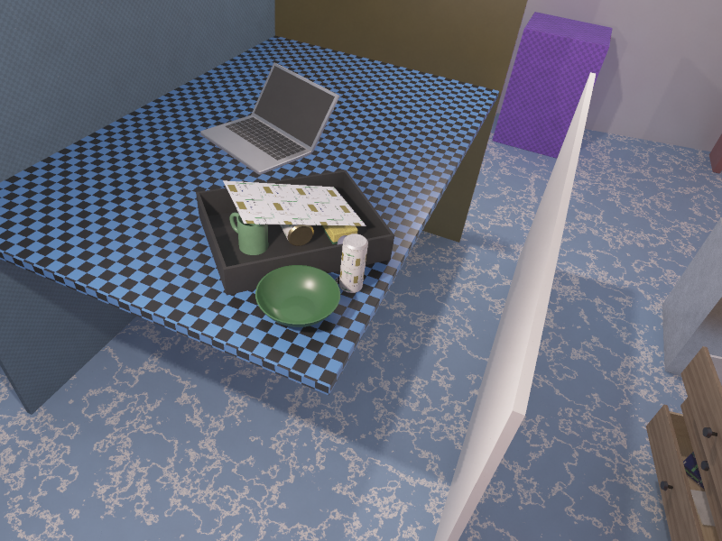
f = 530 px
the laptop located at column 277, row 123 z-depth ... 6 ft.
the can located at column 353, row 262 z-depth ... 4 ft.
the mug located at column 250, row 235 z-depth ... 4 ft.
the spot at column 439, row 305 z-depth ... 8 ft.
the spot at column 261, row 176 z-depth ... 5 ft.
